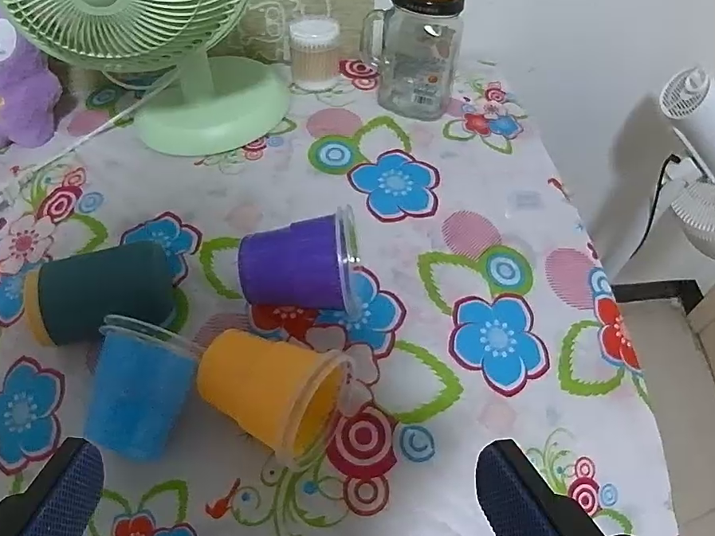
Input: Put a dot at the midpoint of the dark teal cup at (106, 291) and the orange cup at (269, 386): is the orange cup at (269, 386) to the dot's left or right?
(a) right (b) left
Output: a
Input: Which is nearer the right edge of the frame, the purple cup at (296, 263) or the dark teal cup at (106, 291)?
(a) the purple cup (b) the dark teal cup
Output: a
Input: When a scanner sweeps this picture from top to bottom, does it reach the orange cup at (269, 386) later than the dark teal cup at (106, 291)?
(a) no (b) yes
Output: b
